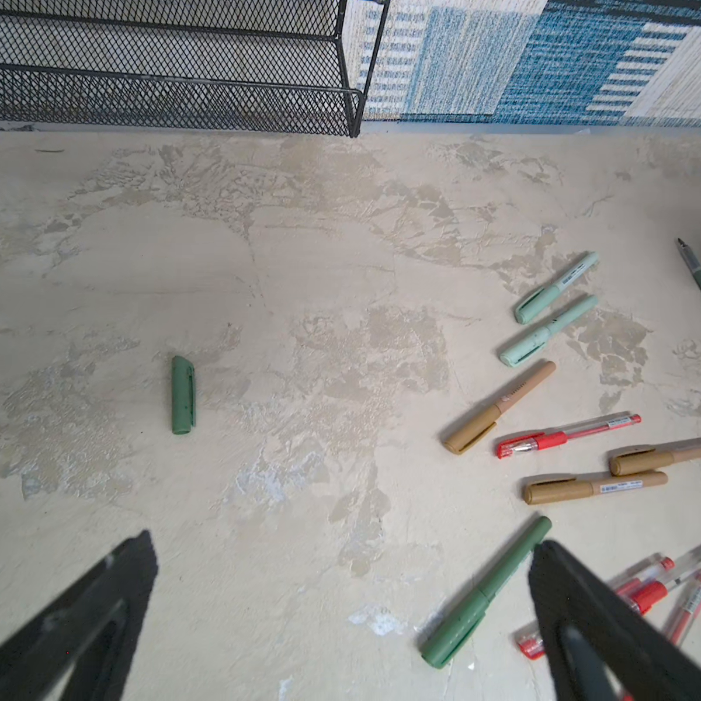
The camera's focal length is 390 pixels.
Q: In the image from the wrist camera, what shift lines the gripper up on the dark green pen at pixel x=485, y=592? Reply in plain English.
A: Move 107 millimetres right and 193 millimetres down to align with the dark green pen at pixel x=485, y=592.
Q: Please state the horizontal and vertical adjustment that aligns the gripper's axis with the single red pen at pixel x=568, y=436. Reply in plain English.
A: The alignment correction needed for the single red pen at pixel x=568, y=436 in the tool frame is 204 millimetres right and 138 millimetres down.
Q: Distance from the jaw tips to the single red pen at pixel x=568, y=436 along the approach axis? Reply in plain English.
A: Around 208 millimetres forward.
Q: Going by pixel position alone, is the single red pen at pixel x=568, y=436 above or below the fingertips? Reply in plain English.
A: In the photo, the single red pen at pixel x=568, y=436 is above the fingertips.
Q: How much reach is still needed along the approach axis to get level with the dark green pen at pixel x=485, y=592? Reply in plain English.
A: 114 millimetres from the fingertips.
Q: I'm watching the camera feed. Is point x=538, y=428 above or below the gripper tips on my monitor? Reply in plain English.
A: Point x=538, y=428 appears above the gripper tips in the photo.
